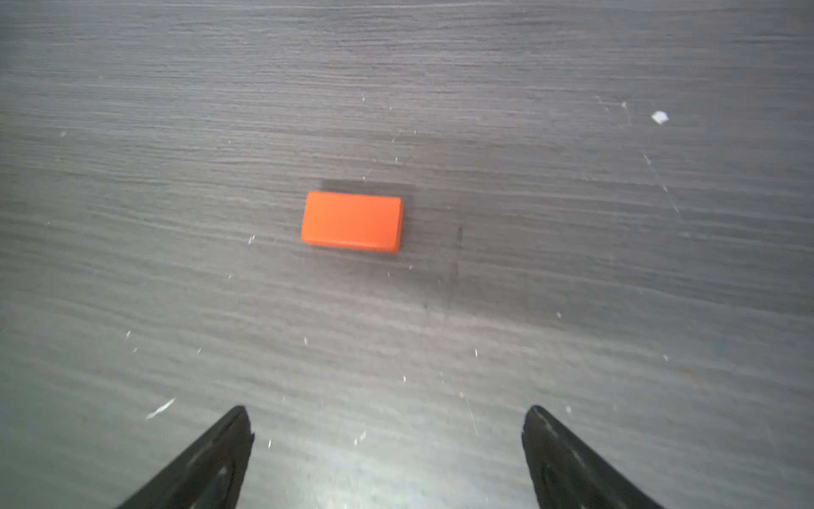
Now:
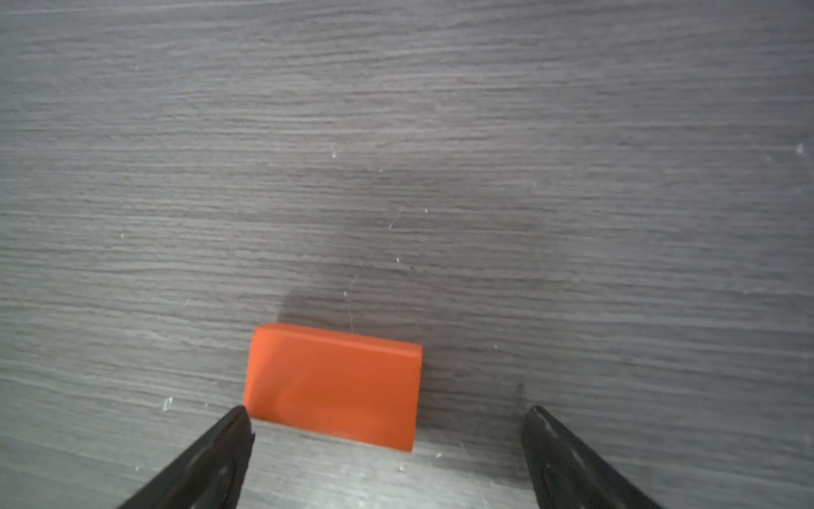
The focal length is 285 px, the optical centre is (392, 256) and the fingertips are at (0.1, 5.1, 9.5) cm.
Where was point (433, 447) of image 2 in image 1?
[408, 263]
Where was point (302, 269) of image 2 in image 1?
[339, 163]
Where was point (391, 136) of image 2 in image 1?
[397, 89]
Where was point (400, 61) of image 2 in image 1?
[406, 46]
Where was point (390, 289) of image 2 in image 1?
[390, 176]
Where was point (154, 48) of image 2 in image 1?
[257, 31]
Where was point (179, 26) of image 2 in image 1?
[274, 19]
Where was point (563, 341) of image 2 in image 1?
[486, 205]
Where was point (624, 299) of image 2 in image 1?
[522, 183]
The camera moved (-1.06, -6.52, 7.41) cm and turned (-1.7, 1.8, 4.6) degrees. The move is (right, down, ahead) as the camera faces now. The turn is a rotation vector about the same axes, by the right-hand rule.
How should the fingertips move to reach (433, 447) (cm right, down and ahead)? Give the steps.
Match in image 1: (408, 263)
Lens distortion: small
With the camera's turn undone = (408, 263) rotated by (1.7, -1.8, -4.6) degrees = (399, 254)
Shift in y = 254 - 447 = -193 px
Pixels from centre = 254 - 256 = -2 px
Depth = (focal length * move down - pixels from centre * move ahead) / shift = (285 * (-6.52) - (-2) * 7.41) / (-193) = (-1858.2 - (-14.82)) / (-193) = -1843.38 / (-193) = 9.6 cm
Right of the camera: about 1.4 cm
Down from the camera: about 6.0 cm
From the fingertips = (right, down, depth) - fingertips = (1.4, 6.0, 9.6) - (0.1, 5.1, 9.5) = (1.3, 0.9, 0.1) cm
Would closing now pinch that exact spot? yes
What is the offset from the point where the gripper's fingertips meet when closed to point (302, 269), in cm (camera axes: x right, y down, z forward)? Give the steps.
Match in image 1: (339, 163)
Lens distortion: small, but non-square pixels can throw off triangulation
Depth by eye: about 11.4 cm
Right of the camera = (x - centre x) * depth / focal length = (302 - 392) * 11.4 / 285 = -3.6 cm
Down from the camera = (y - centre y) * depth / focal length = (269 - 256) * 11.4 / 285 = 0.5 cm
From the fingertips = (right, down, depth) - fingertips = (-3.6, 0.5, 11.4) - (0.1, 5.1, 9.5) = (-3.7, -4.6, 1.9) cm
Would closing now pinch that exact spot? no
